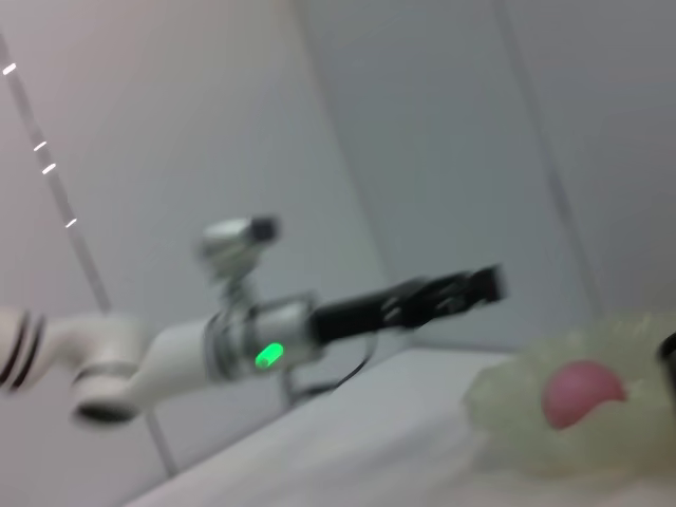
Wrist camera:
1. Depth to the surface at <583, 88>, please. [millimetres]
588 millimeters
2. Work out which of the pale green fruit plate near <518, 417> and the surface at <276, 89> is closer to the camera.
the pale green fruit plate near <518, 417>
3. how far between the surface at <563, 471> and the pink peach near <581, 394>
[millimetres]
76 millimeters
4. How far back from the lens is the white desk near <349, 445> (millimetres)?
707 millimeters
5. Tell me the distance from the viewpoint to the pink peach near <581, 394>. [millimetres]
538 millimeters
